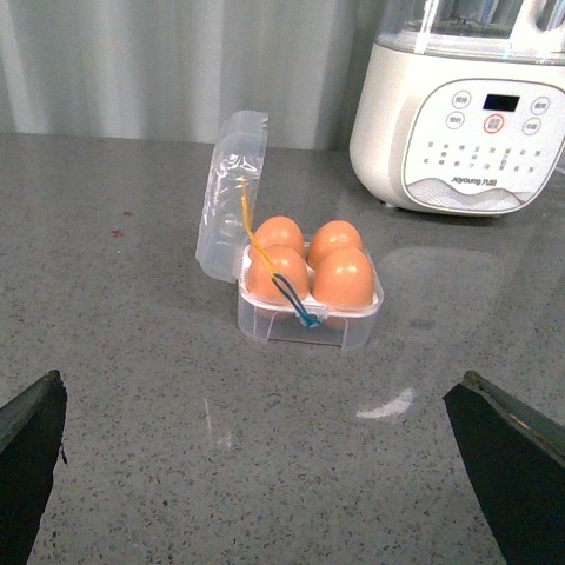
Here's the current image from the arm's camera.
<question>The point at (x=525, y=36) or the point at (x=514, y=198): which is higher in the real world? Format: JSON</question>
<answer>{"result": "point at (x=525, y=36)"}</answer>
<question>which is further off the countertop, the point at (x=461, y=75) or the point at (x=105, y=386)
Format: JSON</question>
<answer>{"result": "point at (x=461, y=75)"}</answer>
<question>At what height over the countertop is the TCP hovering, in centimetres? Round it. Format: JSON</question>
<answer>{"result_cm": 14}</answer>
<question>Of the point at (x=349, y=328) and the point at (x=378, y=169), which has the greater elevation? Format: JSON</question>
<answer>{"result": "point at (x=378, y=169)"}</answer>
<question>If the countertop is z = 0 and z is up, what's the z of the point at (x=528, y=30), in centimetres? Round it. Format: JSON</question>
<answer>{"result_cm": 19}</answer>
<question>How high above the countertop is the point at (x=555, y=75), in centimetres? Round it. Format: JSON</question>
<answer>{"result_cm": 16}</answer>
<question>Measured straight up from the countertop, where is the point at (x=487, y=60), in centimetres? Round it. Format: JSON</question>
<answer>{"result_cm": 17}</answer>
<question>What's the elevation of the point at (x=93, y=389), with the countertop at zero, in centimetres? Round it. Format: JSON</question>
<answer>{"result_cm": 0}</answer>
